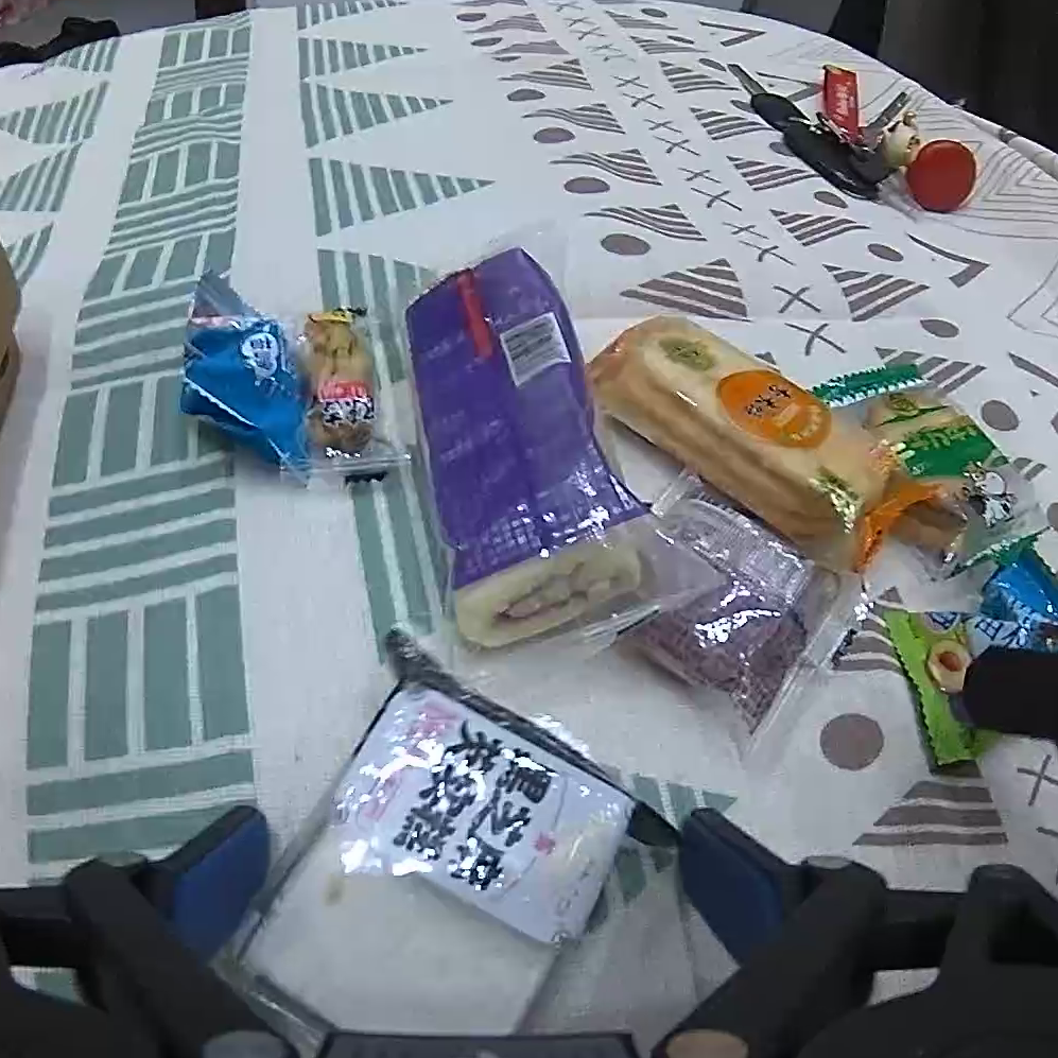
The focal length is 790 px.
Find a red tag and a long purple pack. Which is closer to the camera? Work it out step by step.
Red tag: pixel (837, 83), depth ~ 34.4 cm
Long purple pack: pixel (519, 470), depth ~ 17.3 cm
Depths: 17.3 < 34.4
Closer to the camera: long purple pack
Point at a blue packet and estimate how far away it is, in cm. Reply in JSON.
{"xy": [242, 384], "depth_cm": 19.0}
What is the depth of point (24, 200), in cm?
29.0
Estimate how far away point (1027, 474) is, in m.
0.226
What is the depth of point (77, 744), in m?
0.166
